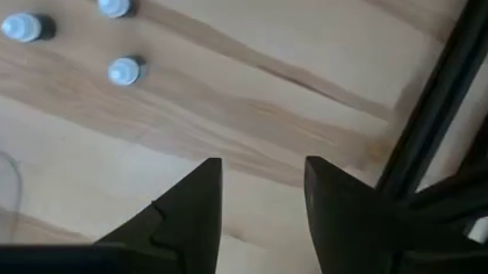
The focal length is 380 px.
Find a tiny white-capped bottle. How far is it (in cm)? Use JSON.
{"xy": [127, 70], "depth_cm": 24.2}
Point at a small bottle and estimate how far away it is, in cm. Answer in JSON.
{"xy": [28, 27], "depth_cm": 24.0}
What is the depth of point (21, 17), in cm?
23.7
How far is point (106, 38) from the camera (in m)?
0.277
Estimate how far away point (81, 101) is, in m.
0.289
